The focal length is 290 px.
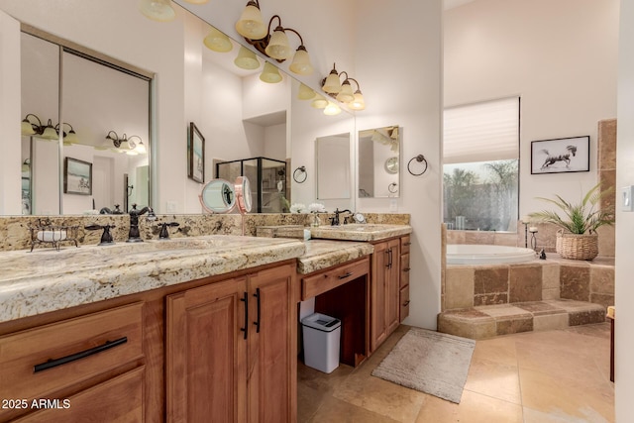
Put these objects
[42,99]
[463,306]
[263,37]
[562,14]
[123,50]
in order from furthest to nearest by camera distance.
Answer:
1. [562,14]
2. [463,306]
3. [263,37]
4. [123,50]
5. [42,99]

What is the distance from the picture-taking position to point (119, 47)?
1244 mm

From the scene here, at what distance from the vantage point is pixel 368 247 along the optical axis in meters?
1.84

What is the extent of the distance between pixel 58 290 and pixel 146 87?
3.65ft

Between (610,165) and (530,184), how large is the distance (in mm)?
737

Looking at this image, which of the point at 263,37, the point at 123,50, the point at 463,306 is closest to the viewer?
the point at 123,50

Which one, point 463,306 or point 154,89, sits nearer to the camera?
point 154,89

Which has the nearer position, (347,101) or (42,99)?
(42,99)

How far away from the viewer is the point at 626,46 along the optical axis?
3.97 ft

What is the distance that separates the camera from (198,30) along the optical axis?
1.58 meters

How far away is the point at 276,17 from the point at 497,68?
321 centimetres

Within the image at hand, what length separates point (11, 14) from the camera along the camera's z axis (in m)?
0.97

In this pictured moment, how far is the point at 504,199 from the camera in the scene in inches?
151

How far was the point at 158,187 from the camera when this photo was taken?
1.39 meters

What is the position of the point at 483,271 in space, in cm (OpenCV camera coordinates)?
(159, 57, 276)

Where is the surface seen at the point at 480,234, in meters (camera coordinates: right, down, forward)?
(2.20, 0.31, 3.90)

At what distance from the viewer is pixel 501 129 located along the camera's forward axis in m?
3.80

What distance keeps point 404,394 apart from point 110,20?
237 cm

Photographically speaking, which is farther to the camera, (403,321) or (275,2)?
(403,321)

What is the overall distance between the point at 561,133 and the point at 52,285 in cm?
462

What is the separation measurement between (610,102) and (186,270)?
459 cm

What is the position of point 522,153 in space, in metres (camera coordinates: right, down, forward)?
(2.60, -0.74, 3.67)

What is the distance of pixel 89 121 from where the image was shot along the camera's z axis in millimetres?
1187
